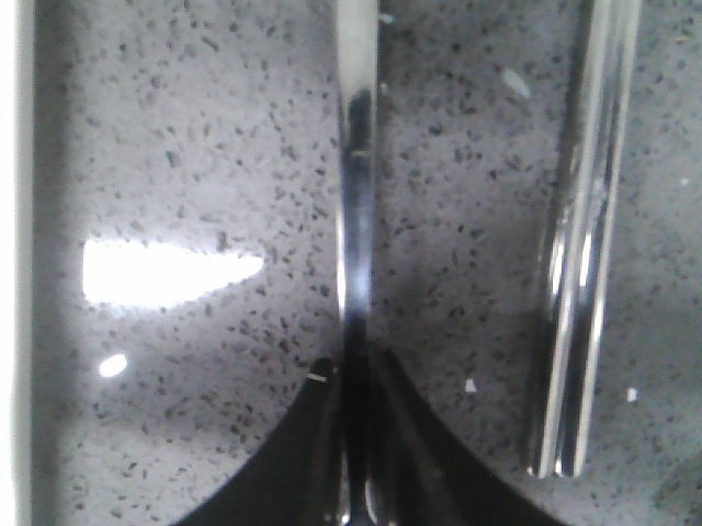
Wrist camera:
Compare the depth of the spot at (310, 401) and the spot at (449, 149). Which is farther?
The spot at (449, 149).
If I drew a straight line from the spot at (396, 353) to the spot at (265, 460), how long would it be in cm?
Approximately 5 centimeters.
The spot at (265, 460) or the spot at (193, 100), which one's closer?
The spot at (265, 460).
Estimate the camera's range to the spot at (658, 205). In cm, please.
Approximately 12 centimeters.
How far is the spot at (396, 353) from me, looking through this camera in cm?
Approximately 12 centimeters.
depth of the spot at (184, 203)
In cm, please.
Approximately 12 centimeters.
